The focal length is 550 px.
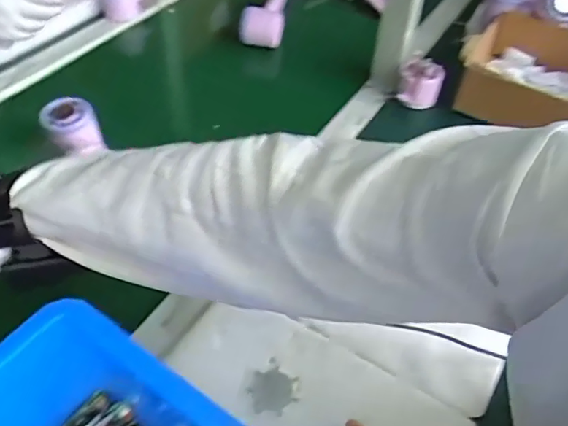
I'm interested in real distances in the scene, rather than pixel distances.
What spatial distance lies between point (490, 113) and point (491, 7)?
22.1 cm

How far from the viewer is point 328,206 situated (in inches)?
12.93

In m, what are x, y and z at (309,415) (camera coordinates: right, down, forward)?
(0.021, 0.165, 0.445)

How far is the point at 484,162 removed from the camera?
0.932 ft

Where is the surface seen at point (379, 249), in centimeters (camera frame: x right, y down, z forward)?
(5.7, 2.2, 32.5)

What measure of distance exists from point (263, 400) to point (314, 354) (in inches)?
2.32

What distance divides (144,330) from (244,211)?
8.62 inches

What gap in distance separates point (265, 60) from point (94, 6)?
0.28 m

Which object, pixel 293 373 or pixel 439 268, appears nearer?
pixel 439 268

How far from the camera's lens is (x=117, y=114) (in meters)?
0.90

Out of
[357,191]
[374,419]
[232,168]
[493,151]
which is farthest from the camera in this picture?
[374,419]

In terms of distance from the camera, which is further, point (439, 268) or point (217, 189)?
point (217, 189)

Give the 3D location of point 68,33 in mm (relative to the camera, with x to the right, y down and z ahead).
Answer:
(-328, -274, 836)

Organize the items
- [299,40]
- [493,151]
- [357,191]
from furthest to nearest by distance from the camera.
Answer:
[299,40], [357,191], [493,151]

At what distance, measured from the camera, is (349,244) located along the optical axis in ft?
1.08

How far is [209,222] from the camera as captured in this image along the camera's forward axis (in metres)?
0.37

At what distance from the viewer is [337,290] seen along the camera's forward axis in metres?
0.36

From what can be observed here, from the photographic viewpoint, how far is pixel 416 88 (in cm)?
72.7

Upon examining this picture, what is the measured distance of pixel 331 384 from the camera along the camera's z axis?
462mm

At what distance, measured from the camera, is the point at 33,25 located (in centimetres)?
69.6

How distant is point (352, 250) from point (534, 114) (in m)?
0.54

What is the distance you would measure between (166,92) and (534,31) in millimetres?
582

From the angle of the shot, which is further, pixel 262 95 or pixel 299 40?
pixel 299 40
